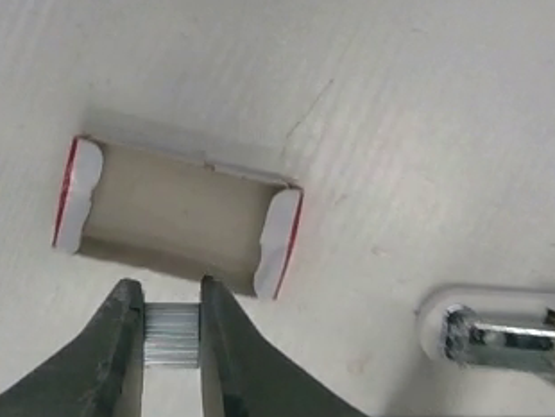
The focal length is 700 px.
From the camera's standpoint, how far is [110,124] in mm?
221

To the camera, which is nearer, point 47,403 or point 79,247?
point 47,403

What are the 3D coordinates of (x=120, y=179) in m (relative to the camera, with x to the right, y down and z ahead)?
(-0.051, -0.009, 0.222)

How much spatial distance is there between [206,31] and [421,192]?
0.283 feet

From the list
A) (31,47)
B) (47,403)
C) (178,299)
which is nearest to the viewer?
(47,403)

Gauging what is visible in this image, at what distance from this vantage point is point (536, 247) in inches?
9.48

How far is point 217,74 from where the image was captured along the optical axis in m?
0.220

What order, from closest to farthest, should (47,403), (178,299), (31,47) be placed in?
(47,403) → (31,47) → (178,299)

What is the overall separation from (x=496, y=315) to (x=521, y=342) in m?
0.013

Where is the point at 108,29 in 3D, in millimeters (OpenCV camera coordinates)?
(-53, -56, 214)

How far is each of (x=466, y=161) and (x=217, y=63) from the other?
0.085 m

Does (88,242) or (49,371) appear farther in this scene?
(88,242)

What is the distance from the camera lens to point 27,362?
0.238m

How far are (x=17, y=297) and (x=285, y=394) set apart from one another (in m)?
0.172

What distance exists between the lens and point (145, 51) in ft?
0.710

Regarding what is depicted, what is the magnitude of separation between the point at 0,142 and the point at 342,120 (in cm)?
11.1

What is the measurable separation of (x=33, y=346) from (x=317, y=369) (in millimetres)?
100

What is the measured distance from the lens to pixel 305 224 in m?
0.233

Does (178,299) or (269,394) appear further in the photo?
(178,299)

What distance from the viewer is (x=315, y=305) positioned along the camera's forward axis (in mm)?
240

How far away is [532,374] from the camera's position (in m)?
0.251

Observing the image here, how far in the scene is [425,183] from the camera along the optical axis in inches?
9.17

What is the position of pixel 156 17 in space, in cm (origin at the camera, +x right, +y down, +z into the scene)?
(-3.8, -6.0, 21.4)
